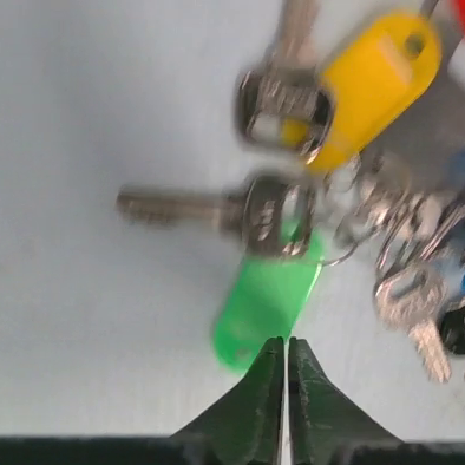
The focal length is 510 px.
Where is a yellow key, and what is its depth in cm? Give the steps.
Pixel: (381, 71)
Opposite edges: (335, 58), (392, 120)
Size in the image = sqrt((392 - 335)**2 + (120 - 58)**2) = 84 px
True size ~ 2.2 cm
Depth = focal length * true size / size in the image = 510 * 2.2 / 84 = 13.4 cm
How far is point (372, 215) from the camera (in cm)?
15.0
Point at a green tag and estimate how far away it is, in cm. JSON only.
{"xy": [270, 292], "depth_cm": 14.7}
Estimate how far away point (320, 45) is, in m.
0.13
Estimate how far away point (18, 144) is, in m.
0.11
